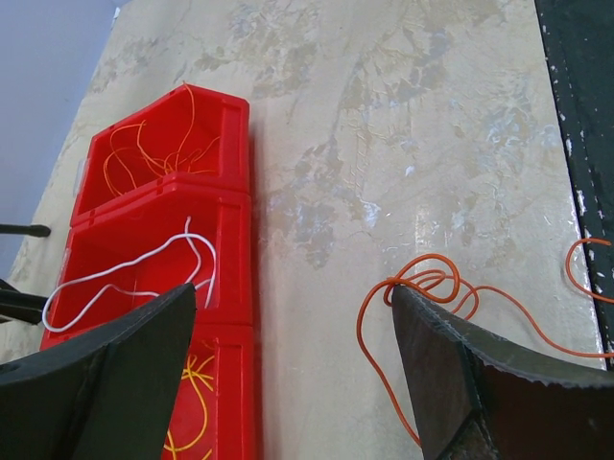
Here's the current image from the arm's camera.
From where this photo was taken, how far away is point (481,90) (cm)? No need to be exact.

about 31 cm

How far off is point (477,42) from whoever took this picture (cm)? No need to be exact.

about 33 cm

Point (94,196) farther than point (508,162) by (cm)? No need to be exact.

about 12 cm

If you measured from the camera, how much farther would point (248,156) be than point (563,373) (cm)? No need to be exact.

about 34 cm

distance from camera to point (300,316) (cm)? No need to be exact.

about 30 cm

